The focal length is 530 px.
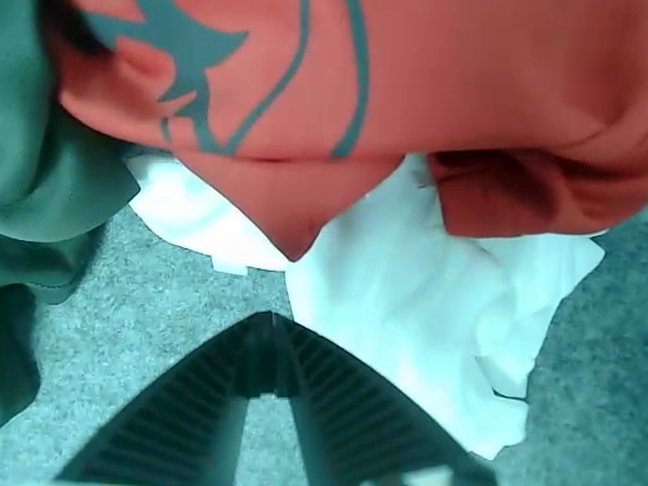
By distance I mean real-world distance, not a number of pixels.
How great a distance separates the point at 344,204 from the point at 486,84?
37mm

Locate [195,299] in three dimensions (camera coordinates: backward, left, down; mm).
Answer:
(-230, 56, 25)

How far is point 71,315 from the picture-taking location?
23.3 centimetres

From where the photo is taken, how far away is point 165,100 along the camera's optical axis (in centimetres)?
13.6

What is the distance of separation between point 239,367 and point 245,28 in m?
0.074

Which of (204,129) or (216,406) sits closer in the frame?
(216,406)

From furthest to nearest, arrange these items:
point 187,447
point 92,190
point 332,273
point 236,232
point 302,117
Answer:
point 236,232 > point 92,190 > point 332,273 > point 302,117 > point 187,447

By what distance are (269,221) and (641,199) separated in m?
0.090

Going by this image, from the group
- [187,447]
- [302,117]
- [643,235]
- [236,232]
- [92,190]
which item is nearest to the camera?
[187,447]

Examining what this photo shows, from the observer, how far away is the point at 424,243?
134 millimetres

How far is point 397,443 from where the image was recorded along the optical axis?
0.288ft

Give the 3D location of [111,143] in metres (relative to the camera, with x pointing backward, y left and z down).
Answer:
(-0.179, 0.073, -0.034)

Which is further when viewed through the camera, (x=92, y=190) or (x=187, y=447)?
(x=92, y=190)

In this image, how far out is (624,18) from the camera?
4.74 inches

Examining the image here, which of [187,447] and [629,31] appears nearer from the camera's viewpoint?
[187,447]

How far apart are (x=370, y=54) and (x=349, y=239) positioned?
5.0cm

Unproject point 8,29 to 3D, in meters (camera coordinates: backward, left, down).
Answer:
(-0.121, 0.074, -0.050)

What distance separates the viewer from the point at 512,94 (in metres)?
0.105

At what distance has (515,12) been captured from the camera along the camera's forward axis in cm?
10.7

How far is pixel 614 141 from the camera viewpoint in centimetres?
11.3

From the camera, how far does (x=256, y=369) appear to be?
116 millimetres

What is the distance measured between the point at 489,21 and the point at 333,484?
9.0cm

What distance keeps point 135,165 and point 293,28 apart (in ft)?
0.339
